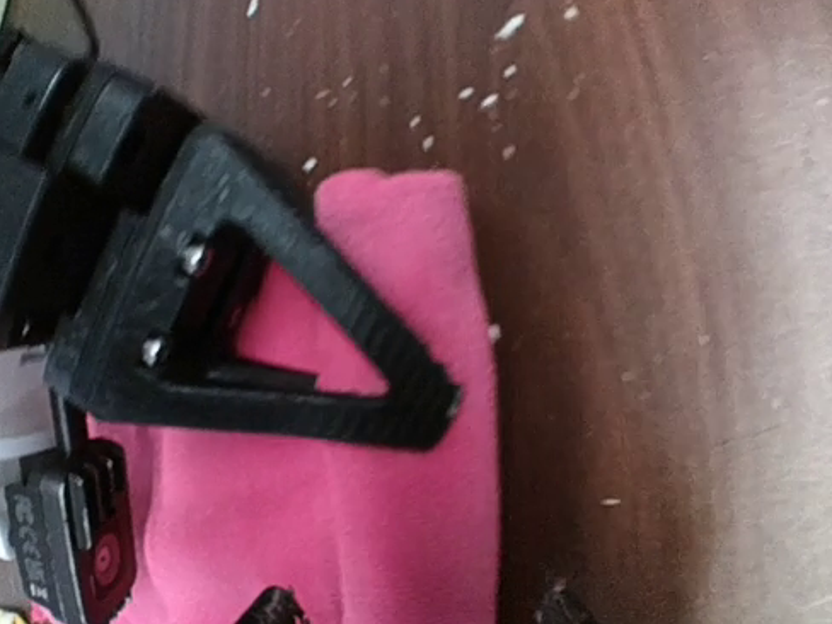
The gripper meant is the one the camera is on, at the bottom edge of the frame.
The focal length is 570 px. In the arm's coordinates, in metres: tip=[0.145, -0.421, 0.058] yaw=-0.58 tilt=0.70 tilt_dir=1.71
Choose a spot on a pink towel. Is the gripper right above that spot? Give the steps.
Pink towel: pixel (382, 537)
Where the gripper would land: (491, 562)
Offset right in the image: about -0.022 m
Offset up in the image: about 0.006 m
Image right, in the arm's axes = (cos(yaw), sin(yaw)) = (cos(-0.58), sin(-0.58)) = (0.836, -0.548)
Image up, in the arm's axes = (-sin(yaw), cos(yaw)) = (0.548, 0.836)
Move = offset right * image right + offset up * image up = -0.022 * (0.836, -0.548) + 0.006 * (0.548, 0.836) = (-0.015, 0.017) m
New position = tip + move = (0.145, -0.421) + (-0.015, 0.017) = (0.130, -0.404) m
Distance to move = sqrt((-0.015)^2 + 0.017^2) = 0.023 m
Lined up (within 0.02 m)? 0.023 >= 0.02, so no
